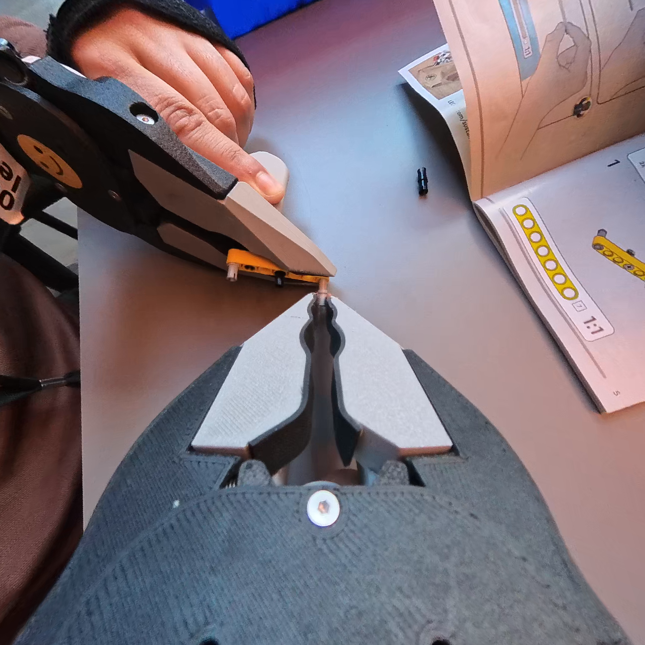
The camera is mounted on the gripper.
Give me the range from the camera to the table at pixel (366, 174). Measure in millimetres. 177 millimetres.
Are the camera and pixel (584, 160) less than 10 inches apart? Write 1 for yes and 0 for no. 1
